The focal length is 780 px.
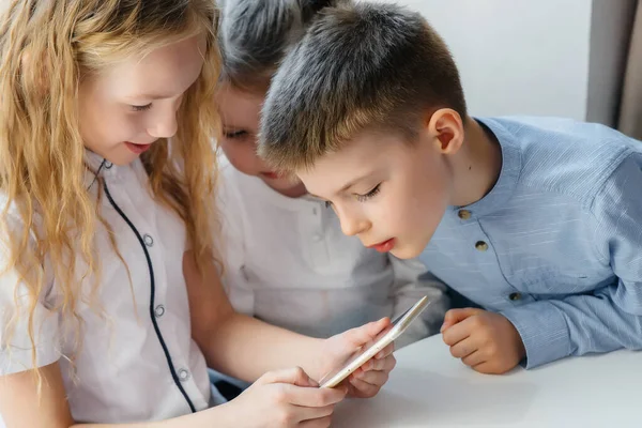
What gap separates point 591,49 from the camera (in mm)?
1227

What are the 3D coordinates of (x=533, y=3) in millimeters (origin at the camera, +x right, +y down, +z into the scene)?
(339, -336, 1246)

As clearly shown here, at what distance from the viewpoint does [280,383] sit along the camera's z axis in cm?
86

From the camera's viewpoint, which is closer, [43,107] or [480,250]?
[43,107]

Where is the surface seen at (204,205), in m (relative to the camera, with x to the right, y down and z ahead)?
(-0.15, -0.01, 1.04)

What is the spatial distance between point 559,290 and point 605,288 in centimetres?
6

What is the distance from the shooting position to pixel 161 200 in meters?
1.00

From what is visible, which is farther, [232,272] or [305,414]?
[232,272]

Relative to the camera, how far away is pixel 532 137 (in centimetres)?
99

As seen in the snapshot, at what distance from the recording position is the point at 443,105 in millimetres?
902

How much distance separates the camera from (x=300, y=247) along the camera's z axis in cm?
117

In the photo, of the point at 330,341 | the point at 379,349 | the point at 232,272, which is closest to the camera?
the point at 379,349

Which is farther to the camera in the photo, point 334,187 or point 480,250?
point 480,250

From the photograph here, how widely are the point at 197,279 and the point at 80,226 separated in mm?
236

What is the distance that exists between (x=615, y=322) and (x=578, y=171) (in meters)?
0.19

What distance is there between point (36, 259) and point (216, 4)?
1.20 feet

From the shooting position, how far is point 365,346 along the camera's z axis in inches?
35.3

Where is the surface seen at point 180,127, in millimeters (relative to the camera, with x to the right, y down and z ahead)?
(-182, -111, 1008)

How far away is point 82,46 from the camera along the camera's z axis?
81 cm

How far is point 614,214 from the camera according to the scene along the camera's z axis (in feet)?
2.99

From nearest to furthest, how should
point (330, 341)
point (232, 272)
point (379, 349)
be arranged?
point (379, 349), point (330, 341), point (232, 272)

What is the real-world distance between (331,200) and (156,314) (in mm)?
262

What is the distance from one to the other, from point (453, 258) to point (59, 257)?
53cm
